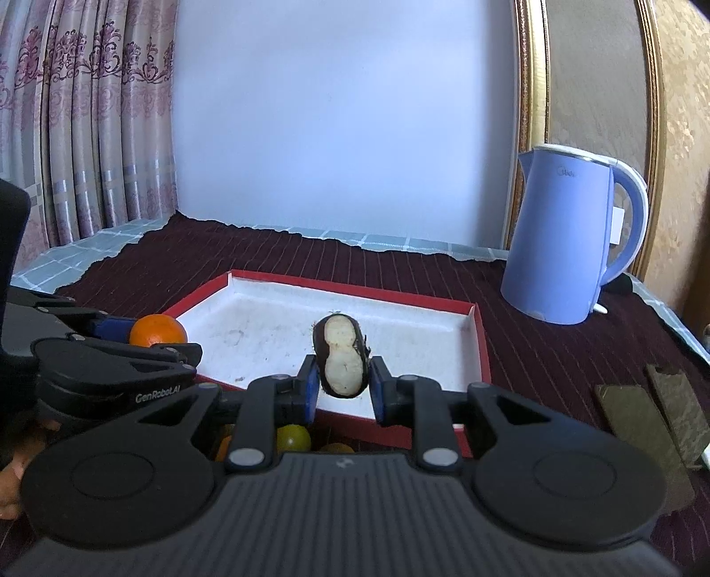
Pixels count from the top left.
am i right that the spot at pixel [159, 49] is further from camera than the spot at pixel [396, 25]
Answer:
yes
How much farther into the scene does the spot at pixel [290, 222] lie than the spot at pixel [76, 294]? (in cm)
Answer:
65.6 cm, approximately.
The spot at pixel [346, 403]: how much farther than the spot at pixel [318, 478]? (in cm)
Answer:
Depth difference is 21.2 cm.
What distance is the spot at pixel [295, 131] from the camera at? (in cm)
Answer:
Maybe 94.7 cm.
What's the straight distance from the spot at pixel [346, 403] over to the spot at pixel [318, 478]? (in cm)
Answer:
It comes to 22.3 cm.
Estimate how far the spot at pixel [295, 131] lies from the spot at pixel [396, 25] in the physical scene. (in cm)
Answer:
It's about 45.5 cm.
